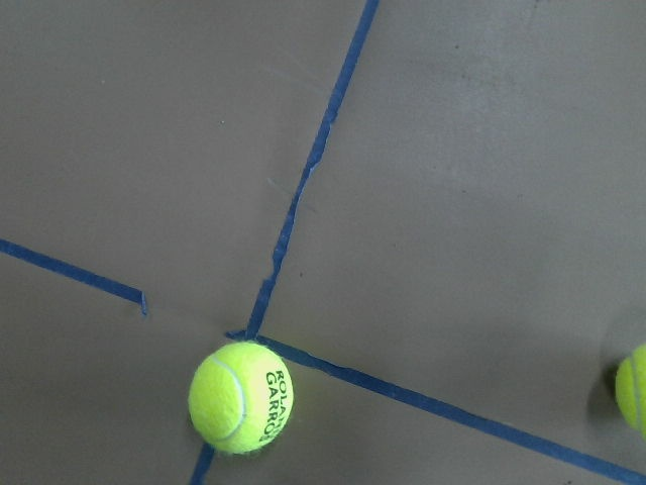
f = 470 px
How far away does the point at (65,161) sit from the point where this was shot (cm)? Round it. 38cm.
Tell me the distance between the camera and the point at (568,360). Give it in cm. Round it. 33cm.
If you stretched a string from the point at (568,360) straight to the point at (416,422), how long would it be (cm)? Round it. 12cm.
